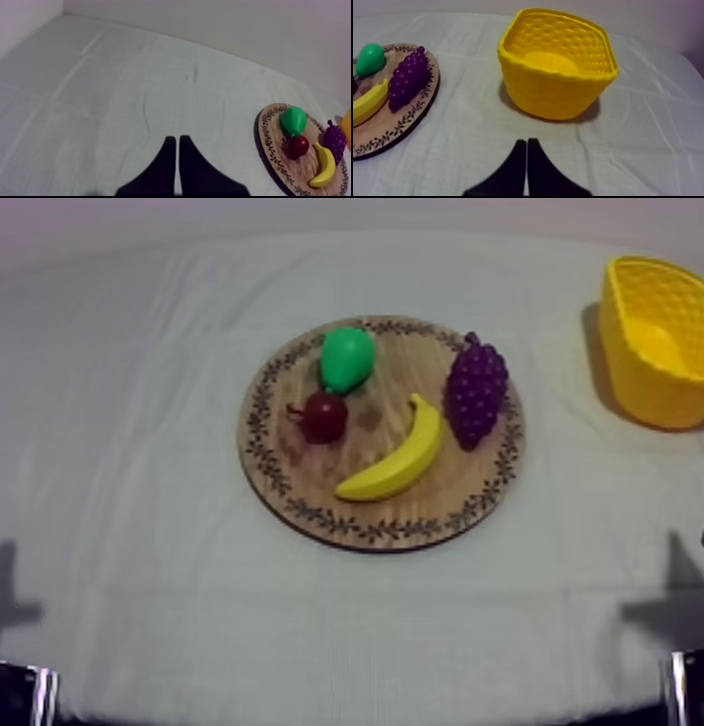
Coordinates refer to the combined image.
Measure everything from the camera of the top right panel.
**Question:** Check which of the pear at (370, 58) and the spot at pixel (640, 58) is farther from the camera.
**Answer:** spot at pixel (640, 58)

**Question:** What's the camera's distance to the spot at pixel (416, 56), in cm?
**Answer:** 32.1

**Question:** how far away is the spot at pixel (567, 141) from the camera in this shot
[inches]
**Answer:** 12.5

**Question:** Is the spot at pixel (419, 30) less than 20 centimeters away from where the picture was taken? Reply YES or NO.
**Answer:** NO

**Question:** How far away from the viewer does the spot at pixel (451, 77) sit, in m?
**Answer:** 0.382

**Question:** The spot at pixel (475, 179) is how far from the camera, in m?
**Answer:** 0.253

